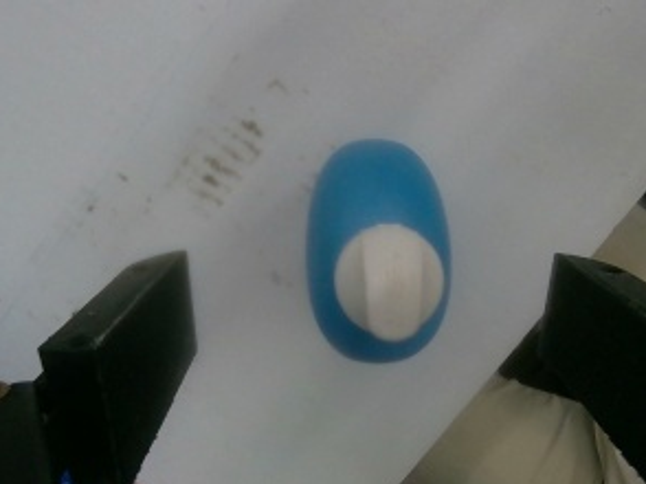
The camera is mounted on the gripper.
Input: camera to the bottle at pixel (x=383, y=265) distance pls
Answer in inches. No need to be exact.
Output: Approx. 5 inches
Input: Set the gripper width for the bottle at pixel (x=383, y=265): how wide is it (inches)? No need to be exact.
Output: Approx. 2 inches
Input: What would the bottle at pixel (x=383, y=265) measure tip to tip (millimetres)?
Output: Approx. 79 millimetres
